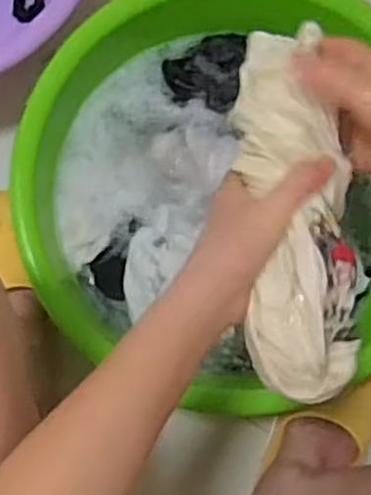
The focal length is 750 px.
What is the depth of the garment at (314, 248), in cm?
50.2
